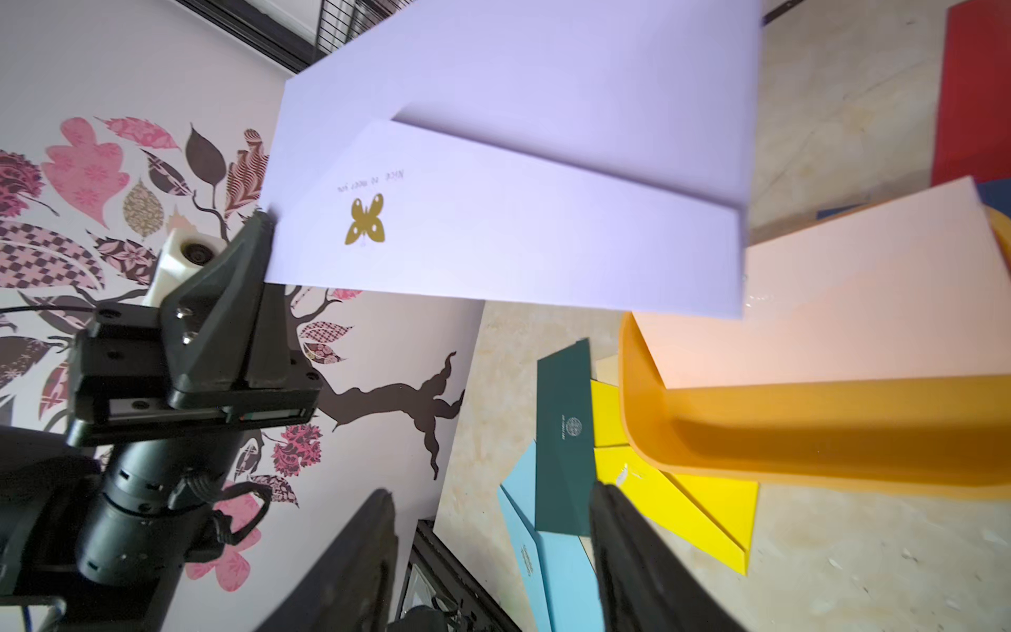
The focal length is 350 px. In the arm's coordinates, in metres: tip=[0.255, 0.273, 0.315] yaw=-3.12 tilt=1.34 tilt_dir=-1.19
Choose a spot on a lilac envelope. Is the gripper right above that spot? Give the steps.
Lilac envelope: pixel (528, 135)
Going straight down, the gripper lands at: (886, 571)
Gap right in the image ≈ 0.054 m (measured in the arm's xy plane; from this camera angle, the point appears left of the landing spot)
Gap up in the image ≈ 0.073 m
Image right, in the arm's axes = (cos(yaw), sin(yaw)) = (cos(-3.12), sin(-3.12)) = (-1.000, -0.022)
Image up, in the arm's axes = (-sin(yaw), cos(yaw)) = (0.022, -1.000)
Move = gap right × image right + gap up × image up = 0.054 × (-1.000, -0.022) + 0.073 × (0.022, -1.000) = (-0.052, -0.074) m
Target = tip + move = (0.255, 0.273) + (-0.052, -0.074) = (0.203, 0.199) m
Distance to move = √((-0.052)² + (-0.074)²) = 0.090 m
Lined up (within 0.02 m)? 0.090 ≥ 0.02, so no
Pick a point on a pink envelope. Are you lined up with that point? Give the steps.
Pink envelope: pixel (879, 295)
Going straight down, the gripper lands at: (886, 571)
Gap right in the image ≈ 0.083 m
Gap up in the image ≈ 0.127 m
Image right, in the arm's axes = (cos(yaw), sin(yaw)) = (cos(-3.12), sin(-3.12)) = (-1.000, -0.022)
Image up, in the arm's axes = (-sin(yaw), cos(yaw)) = (0.022, -1.000)
Move = gap right × image right + gap up × image up = 0.083 × (-1.000, -0.022) + 0.127 × (0.022, -1.000) = (-0.080, -0.129) m
Target = tip + move = (0.255, 0.273) + (-0.080, -0.129) = (0.175, 0.144) m
Distance to move = √((-0.080)² + (-0.129)²) = 0.152 m
Lined up (within 0.02 m)? 0.152 ≥ 0.02, so no
